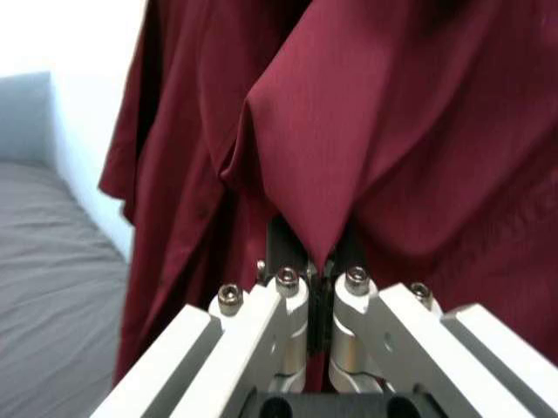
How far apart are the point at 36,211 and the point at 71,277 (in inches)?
10.59

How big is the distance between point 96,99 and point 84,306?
20.78 inches

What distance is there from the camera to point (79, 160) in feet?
3.19

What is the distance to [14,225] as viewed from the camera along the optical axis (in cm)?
73.8

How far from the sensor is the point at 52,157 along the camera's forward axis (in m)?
1.07

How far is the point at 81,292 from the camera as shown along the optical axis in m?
0.66

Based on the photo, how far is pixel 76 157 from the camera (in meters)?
0.98

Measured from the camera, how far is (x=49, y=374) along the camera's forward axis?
499 millimetres

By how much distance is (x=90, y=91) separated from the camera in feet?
3.00

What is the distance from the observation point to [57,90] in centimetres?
100.6

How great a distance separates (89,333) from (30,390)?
0.12 metres

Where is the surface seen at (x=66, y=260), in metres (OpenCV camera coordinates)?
(-0.534, 0.095, 0.716)

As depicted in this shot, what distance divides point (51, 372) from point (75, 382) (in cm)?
4.7

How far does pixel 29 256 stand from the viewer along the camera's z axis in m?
0.68

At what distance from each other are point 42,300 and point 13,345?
9.8 cm

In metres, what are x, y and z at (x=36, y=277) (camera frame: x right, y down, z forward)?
(-0.550, 0.114, 0.643)

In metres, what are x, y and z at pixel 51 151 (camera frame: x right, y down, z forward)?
(-0.858, -0.172, 1.069)
